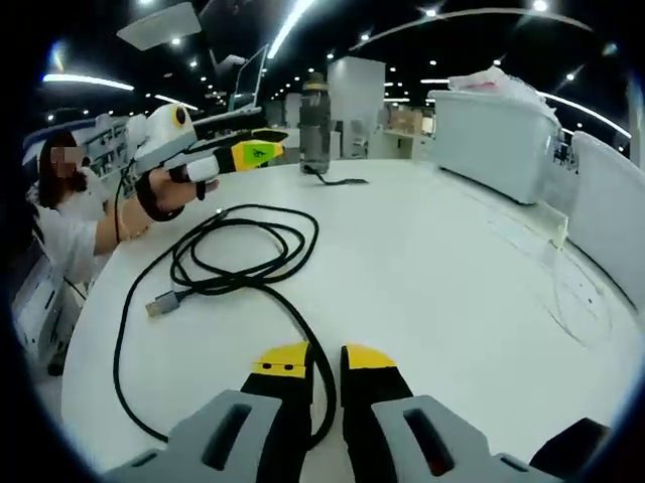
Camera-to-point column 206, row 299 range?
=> Estimated at 6.0 inches.
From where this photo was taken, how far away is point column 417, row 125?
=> Roughly 141.6 inches.
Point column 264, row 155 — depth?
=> Point column 264, row 155 sits about 7.4 inches away.
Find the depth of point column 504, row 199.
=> 17.3 inches.
